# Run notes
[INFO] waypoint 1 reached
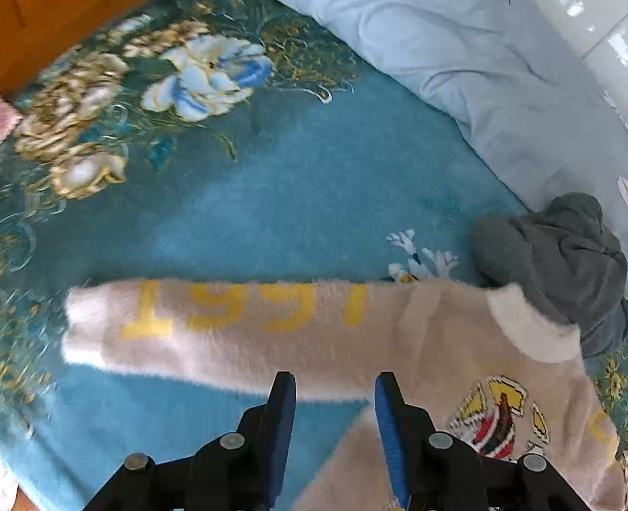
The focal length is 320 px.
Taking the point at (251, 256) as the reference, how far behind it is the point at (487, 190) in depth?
90 mm
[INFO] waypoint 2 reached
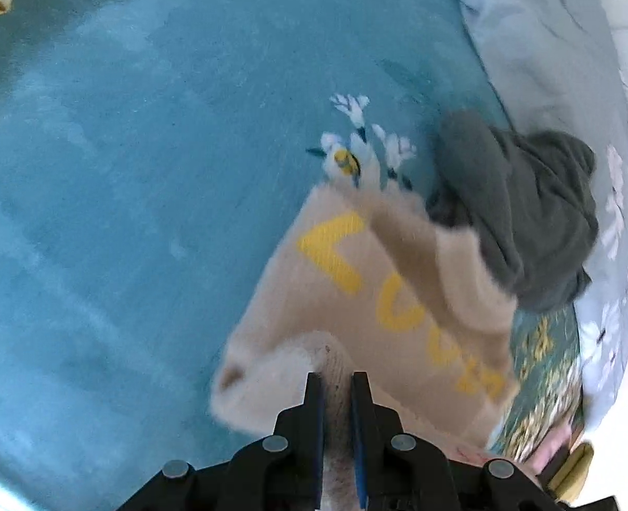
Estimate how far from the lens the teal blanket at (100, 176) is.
174 mm
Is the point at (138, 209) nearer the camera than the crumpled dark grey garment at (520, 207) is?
Yes
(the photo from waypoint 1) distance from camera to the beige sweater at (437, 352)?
279 mm
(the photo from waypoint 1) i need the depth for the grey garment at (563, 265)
332 mm
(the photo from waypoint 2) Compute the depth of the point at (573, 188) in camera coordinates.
312 mm
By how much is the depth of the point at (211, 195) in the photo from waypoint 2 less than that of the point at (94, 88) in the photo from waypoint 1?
153 mm
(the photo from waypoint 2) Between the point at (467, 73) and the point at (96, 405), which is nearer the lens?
The point at (96, 405)
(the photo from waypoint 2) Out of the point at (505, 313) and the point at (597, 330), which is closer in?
The point at (505, 313)
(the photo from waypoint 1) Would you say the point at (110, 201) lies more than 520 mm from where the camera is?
No
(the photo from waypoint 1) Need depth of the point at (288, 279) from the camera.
312 mm
